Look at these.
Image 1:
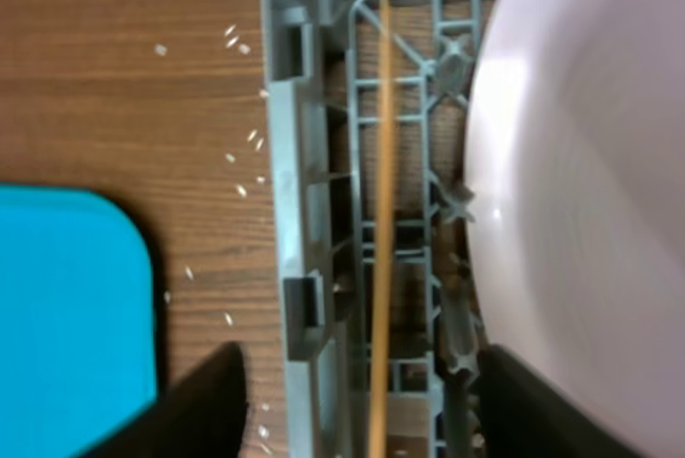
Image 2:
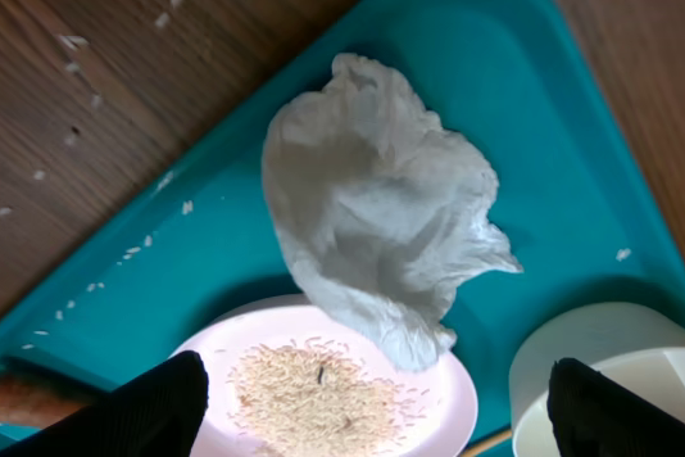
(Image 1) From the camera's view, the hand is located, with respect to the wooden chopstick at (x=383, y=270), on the left.
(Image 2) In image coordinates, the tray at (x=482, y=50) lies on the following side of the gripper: right.
